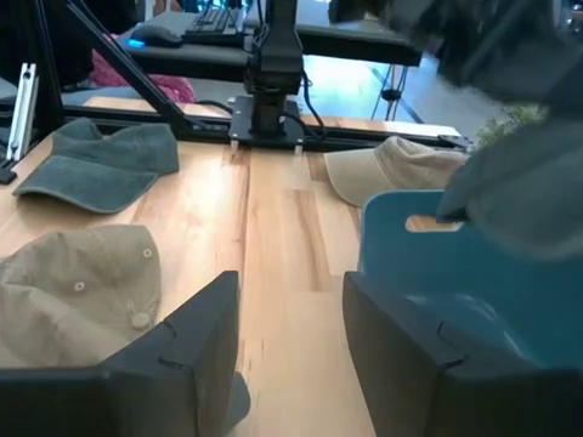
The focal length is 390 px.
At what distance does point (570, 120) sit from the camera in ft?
0.728

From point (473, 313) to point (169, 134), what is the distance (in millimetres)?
436

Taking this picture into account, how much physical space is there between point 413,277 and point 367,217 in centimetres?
9.8

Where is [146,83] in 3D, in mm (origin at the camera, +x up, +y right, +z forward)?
(216, -232, 610)

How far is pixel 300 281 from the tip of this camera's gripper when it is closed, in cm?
30.3

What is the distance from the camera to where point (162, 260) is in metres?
0.405

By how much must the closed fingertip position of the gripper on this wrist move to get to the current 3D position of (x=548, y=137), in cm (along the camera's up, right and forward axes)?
(6.3, 13.9, 11.7)

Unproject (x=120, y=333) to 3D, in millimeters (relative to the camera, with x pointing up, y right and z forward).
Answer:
(-94, -141, 312)

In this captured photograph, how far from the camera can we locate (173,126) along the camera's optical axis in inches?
25.09

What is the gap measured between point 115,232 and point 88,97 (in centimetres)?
51.2

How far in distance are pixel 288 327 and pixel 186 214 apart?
0.667ft

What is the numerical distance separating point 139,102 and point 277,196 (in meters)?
0.410

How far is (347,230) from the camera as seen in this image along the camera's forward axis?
0.498 metres

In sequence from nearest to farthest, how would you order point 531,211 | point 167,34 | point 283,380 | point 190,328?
1. point 190,328
2. point 531,211
3. point 283,380
4. point 167,34

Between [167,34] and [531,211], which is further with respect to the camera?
[167,34]

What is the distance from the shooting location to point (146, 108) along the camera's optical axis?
2.395 feet

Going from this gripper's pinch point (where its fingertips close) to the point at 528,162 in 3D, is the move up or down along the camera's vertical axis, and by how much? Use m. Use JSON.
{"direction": "up", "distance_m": 0.051}

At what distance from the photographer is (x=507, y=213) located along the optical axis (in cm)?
24.0

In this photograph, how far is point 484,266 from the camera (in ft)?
1.293

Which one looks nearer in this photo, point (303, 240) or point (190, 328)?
point (190, 328)

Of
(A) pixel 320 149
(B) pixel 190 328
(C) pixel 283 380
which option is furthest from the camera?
(A) pixel 320 149

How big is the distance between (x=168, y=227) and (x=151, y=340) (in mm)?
404

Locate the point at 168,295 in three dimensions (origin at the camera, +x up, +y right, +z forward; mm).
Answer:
(-73, -118, 367)

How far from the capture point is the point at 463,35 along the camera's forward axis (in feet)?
0.713

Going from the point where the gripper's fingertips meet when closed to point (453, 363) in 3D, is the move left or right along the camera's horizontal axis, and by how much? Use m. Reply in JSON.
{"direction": "right", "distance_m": 0.023}

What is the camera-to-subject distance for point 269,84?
0.609 meters

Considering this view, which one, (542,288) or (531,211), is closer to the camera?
(531,211)
